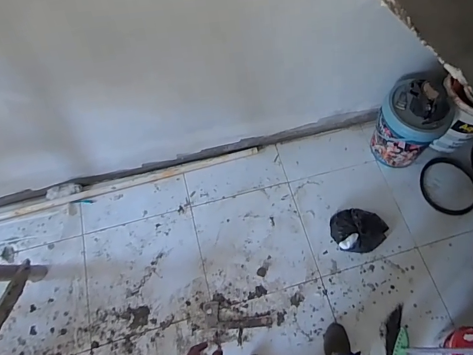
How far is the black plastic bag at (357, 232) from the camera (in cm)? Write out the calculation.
Opposite edges: (329, 228), (389, 228)
True size ≈ 27.8 cm
Apparent size = 389 - 329 = 60 px
Focal length ≈ 360 px
Distance = focal length × true size / apparent size = 360 × 27.8 / 60 = 166.8 cm
